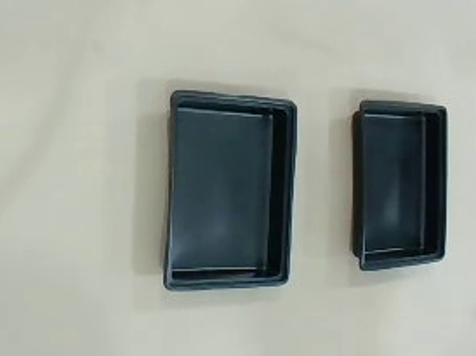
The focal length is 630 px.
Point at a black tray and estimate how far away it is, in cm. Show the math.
Position in the image: (233, 143)
Edge pixels: (227, 287), (233, 96)
Size in pixels = √((233 - 227)² + (287 - 96)²) = 191 px
True size ≈ 18.9 cm
Depth = focal length × true size / size in pixels = 630 × 18.9 / 191 = 62.3 cm
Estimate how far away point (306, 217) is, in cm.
67.5
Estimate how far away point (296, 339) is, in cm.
69.8
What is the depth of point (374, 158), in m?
0.694
